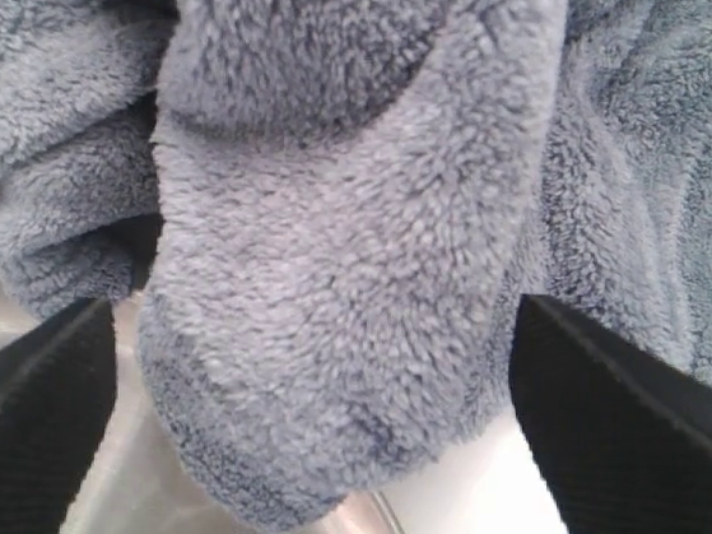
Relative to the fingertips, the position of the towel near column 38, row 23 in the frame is higher.
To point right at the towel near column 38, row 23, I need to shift 6.1 cm to the left and 5.9 cm up.
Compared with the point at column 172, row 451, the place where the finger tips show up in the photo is higher.
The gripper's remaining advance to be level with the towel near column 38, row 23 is 4.3 cm.
